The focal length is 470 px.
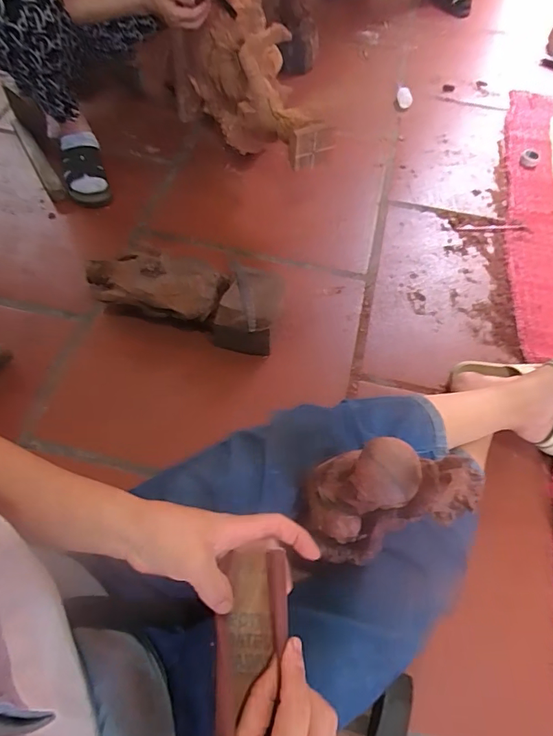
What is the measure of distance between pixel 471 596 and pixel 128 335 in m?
0.714

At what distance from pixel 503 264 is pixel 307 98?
0.746 m

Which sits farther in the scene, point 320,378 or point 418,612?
point 320,378

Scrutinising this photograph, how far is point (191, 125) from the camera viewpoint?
1200mm

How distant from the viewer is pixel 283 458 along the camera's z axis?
1.734ft

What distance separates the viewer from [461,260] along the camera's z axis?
1.041m

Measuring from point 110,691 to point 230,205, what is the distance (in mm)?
991

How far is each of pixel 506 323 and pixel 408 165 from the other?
1.709ft

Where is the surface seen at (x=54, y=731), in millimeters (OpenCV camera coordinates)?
(-122, 199, 256)

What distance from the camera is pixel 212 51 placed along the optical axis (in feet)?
3.283

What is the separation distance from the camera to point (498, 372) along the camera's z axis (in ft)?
2.654

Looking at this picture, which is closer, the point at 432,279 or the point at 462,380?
the point at 462,380

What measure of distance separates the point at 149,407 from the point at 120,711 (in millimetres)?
536

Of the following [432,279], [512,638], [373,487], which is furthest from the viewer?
[432,279]

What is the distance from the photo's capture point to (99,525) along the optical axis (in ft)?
1.139

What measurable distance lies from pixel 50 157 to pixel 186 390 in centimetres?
73.6

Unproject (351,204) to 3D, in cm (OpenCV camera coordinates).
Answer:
(18.1, -39.3, 111.8)

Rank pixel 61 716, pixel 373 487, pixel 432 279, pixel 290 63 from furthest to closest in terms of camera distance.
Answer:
pixel 290 63
pixel 432 279
pixel 373 487
pixel 61 716

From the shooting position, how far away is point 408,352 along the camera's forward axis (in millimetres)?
902

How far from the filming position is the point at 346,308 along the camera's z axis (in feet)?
3.119

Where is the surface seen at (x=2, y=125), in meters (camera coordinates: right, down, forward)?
(-0.681, -0.605, 1.162)

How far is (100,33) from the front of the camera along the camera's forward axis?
105.9 cm
